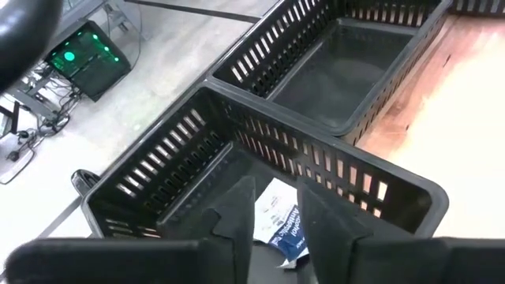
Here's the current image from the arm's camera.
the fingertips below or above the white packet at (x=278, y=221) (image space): above
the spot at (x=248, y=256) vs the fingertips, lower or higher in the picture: lower
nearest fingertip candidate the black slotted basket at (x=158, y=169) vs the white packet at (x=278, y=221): the white packet
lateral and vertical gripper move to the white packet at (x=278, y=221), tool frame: 0.5 cm right, 4.4 cm down
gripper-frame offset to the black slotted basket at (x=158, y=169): 7.7 cm left, 2.2 cm down, 6.6 cm forward
